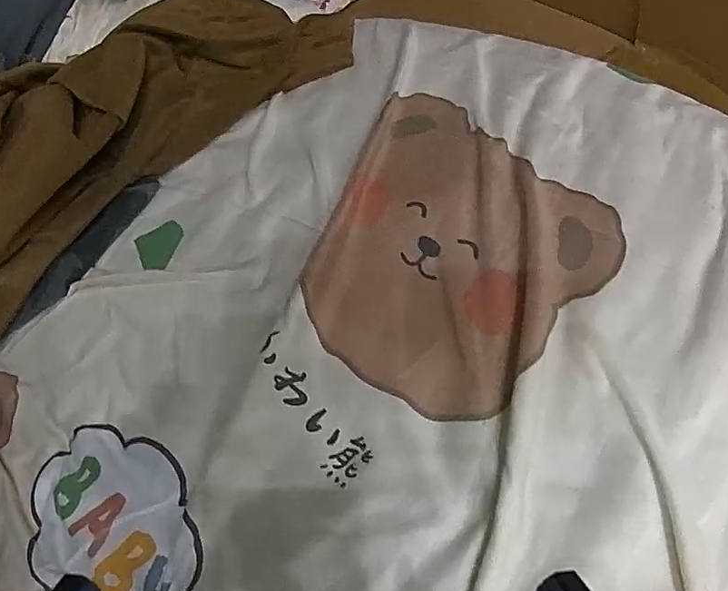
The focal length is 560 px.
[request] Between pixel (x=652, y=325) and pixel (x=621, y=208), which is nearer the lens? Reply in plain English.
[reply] Looking at pixel (x=621, y=208) and pixel (x=652, y=325), what sits nearer the lens is pixel (x=652, y=325).
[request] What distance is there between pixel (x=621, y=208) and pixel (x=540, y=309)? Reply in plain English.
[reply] A straight line from pixel (x=621, y=208) to pixel (x=540, y=309) would be 0.088 m long.
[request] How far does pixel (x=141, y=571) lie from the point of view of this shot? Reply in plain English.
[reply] The depth of pixel (x=141, y=571) is 0.255 m.
